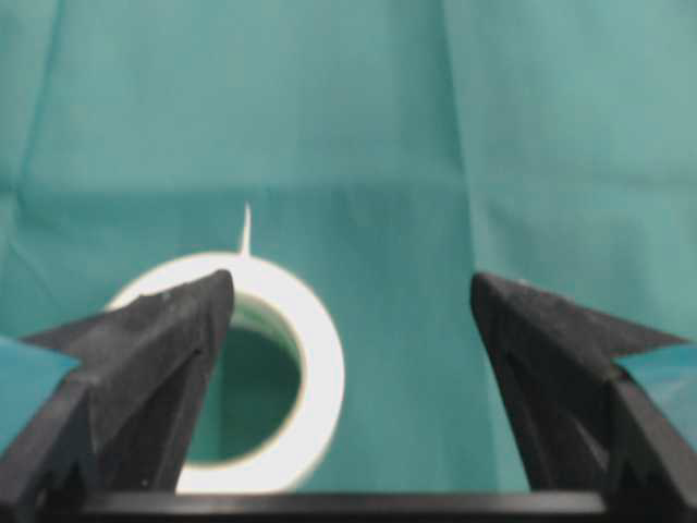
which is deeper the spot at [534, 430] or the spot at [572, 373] the spot at [534, 430]
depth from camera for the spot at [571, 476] approximately 0.111 m
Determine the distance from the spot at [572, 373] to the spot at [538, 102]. approximately 0.365 m
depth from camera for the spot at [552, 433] approximately 0.118 m
